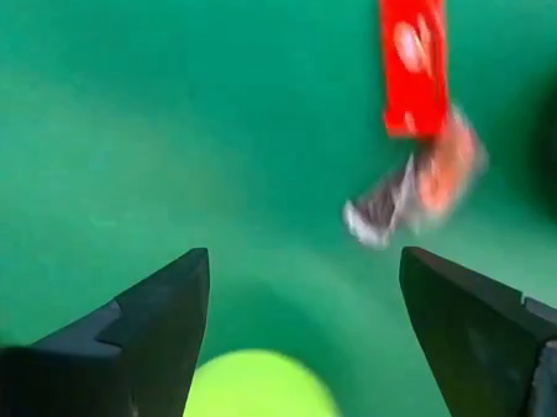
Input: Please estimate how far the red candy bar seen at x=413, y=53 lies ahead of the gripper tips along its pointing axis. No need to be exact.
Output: Still 0.14 meters.
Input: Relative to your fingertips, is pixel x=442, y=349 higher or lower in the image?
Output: Pixel x=442, y=349 is lower in the image.
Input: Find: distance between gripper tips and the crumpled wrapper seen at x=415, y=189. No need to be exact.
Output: Something like 0.15 meters.
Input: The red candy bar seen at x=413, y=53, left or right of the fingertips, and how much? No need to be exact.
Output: Roughly 0.07 meters right for the red candy bar seen at x=413, y=53.
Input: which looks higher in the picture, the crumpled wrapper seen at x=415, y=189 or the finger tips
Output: The crumpled wrapper seen at x=415, y=189 is higher in the picture.
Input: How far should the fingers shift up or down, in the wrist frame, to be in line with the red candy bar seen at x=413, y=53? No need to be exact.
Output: 0.05 meters up in the tool frame.
